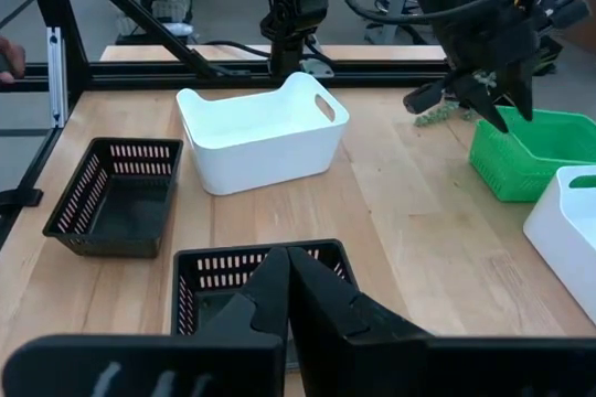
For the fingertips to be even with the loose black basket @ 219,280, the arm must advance 199 mm.
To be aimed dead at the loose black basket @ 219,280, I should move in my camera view down.
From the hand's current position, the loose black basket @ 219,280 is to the left.
